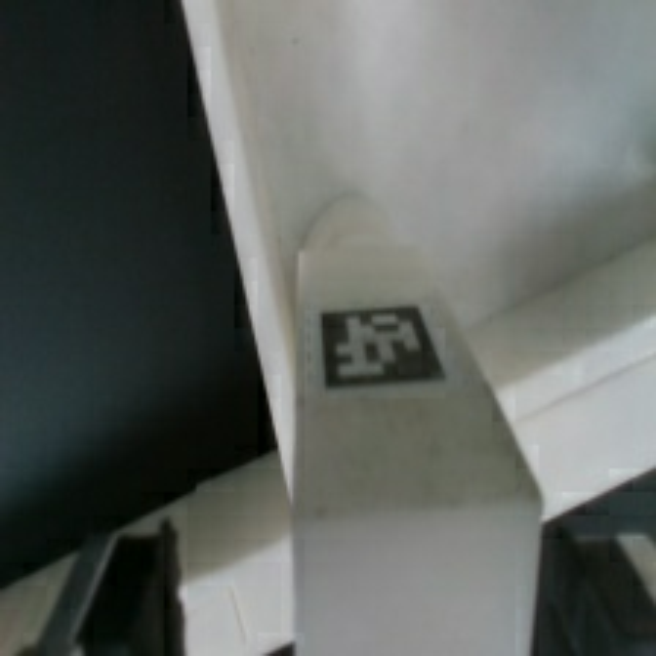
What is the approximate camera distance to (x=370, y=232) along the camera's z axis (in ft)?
0.423

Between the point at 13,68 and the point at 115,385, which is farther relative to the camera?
the point at 115,385

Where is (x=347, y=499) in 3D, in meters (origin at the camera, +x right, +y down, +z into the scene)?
(0.002, 0.013, 0.059)

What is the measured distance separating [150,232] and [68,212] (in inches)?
0.93

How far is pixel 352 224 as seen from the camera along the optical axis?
0.131 metres

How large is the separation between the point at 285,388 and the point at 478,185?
69 mm

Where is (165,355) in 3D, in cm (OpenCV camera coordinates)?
(-5.4, 0.6, 14.8)

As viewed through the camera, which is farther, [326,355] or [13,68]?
[13,68]

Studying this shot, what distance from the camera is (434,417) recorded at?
70 millimetres

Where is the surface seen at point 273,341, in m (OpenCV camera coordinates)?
(-0.015, 0.003, 0.117)

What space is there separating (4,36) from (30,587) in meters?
0.100

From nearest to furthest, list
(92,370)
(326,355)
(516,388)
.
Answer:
(326,355), (516,388), (92,370)

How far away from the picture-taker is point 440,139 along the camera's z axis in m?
0.137

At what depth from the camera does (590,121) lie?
0.454ft

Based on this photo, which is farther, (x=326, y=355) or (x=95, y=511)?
(x=95, y=511)

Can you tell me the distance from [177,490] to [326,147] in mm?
83

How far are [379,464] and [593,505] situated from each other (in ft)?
0.425

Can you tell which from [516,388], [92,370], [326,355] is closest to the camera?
[326,355]

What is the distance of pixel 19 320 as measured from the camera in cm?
14.4

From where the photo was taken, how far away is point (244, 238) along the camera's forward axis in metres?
0.114

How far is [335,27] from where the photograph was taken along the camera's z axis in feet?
0.425

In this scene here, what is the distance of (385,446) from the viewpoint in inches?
2.59

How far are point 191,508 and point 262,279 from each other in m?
0.061
